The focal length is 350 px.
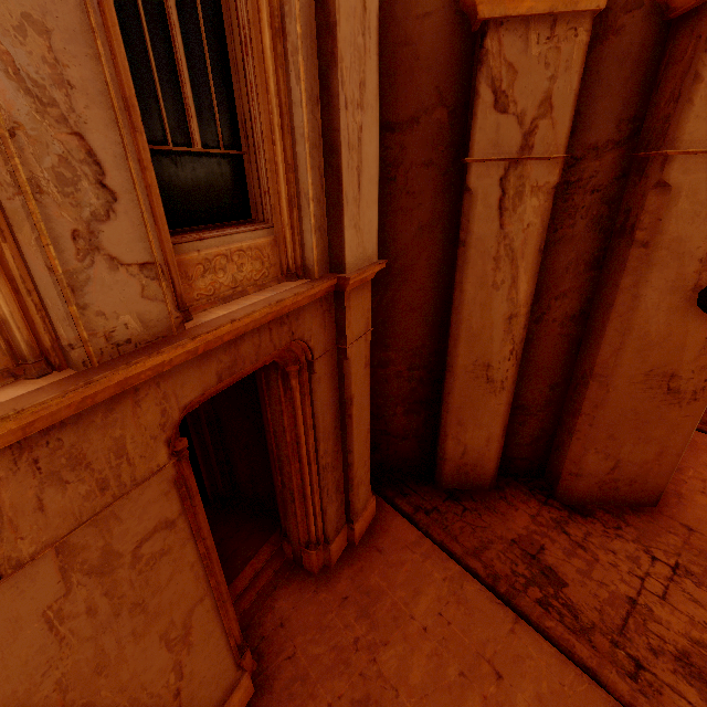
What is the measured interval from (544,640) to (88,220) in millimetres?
6650

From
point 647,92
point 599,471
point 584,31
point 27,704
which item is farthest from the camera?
point 599,471

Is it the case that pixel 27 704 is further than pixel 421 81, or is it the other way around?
pixel 421 81

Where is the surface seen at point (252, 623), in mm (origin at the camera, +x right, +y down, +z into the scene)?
(-1425, 3808, 4984)

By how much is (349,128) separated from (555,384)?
5339 millimetres

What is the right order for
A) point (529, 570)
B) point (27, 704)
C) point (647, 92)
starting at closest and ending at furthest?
point (27, 704) → point (647, 92) → point (529, 570)

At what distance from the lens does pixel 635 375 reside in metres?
5.39

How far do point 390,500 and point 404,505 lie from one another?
0.94ft

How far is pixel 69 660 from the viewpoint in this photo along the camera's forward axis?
2285 millimetres

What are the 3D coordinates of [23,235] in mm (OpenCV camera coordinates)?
(-1588, -566, 1702)

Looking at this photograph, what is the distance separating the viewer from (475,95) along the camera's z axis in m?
4.26

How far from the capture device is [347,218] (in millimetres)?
3709

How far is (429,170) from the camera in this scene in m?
4.95

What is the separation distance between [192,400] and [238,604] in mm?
4080

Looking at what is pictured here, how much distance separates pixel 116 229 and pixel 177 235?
68 centimetres

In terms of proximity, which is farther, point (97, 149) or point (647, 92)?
point (647, 92)

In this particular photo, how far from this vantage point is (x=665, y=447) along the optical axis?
234 inches

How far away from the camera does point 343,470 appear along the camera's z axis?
5395mm

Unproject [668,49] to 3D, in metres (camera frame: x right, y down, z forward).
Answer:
(3.69, -3.56, 4.13)

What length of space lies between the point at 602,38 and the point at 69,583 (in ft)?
23.9

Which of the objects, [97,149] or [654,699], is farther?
[654,699]

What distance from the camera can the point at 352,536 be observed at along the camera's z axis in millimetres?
5879

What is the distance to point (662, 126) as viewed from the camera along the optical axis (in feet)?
13.9
